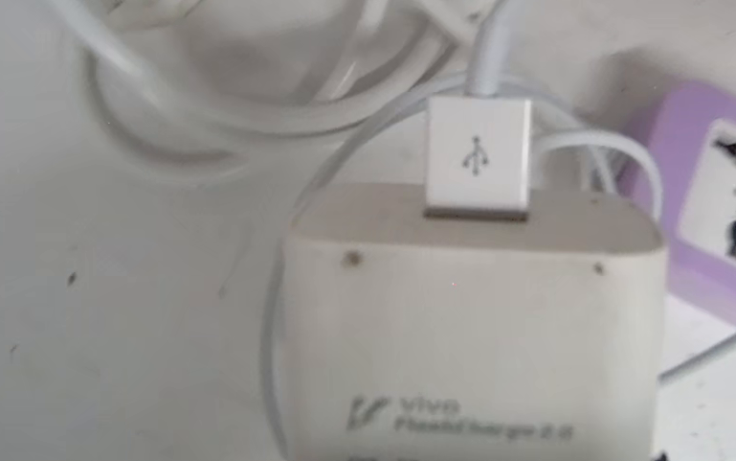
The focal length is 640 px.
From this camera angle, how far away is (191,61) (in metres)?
0.202

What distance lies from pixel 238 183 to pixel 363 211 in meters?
0.122

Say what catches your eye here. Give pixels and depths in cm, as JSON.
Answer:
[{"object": "white charger", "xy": [470, 367], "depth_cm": 7.5}]

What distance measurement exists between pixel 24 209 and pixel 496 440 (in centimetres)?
16.9

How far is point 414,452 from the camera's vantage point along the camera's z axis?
0.079m

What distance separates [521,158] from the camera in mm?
78

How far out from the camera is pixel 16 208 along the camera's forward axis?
201 mm

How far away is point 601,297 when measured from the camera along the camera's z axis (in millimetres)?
70

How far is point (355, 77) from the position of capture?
0.193 m

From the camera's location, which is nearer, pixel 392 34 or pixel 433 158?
pixel 433 158

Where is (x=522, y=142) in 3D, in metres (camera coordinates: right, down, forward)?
(0.019, -0.010, 0.077)

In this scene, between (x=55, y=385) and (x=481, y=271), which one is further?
(x=55, y=385)

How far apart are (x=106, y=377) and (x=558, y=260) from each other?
158mm

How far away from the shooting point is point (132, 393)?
194 mm

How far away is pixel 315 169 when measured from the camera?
197 millimetres

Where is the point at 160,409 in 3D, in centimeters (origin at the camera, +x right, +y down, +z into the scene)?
(-5.4, 4.3, 19.3)

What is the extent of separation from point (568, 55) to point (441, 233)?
0.468ft
